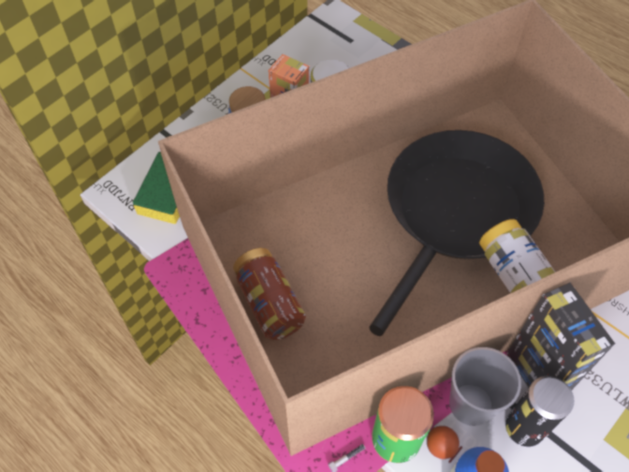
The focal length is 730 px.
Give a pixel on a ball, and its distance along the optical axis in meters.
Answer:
[443, 442], 0.938 meters

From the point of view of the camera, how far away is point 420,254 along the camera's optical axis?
1.071 metres

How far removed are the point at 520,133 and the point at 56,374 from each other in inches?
55.03

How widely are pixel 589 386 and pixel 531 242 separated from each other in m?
0.216

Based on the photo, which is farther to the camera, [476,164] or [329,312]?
[476,164]

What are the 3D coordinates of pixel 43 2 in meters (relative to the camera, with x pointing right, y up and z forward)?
(-0.377, 0.325, 0.997)

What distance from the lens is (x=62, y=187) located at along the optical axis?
125.9cm

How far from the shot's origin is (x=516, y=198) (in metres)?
1.172

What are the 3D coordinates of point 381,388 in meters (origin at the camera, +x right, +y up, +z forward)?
(0.083, -0.188, 0.903)

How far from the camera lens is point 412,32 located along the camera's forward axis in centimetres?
264.0

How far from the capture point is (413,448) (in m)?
0.902

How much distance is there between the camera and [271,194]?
1.180 meters

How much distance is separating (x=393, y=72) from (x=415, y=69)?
0.040 meters

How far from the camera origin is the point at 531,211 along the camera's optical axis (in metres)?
1.134

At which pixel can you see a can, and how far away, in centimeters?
[402,424], 86.8 centimeters

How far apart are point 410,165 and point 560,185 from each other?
0.799 ft

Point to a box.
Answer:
[560,339]

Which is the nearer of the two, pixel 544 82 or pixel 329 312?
pixel 329 312

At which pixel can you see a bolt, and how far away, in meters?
(344,458), 0.957 meters

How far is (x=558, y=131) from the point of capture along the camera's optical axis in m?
1.167

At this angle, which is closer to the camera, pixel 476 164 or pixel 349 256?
pixel 349 256
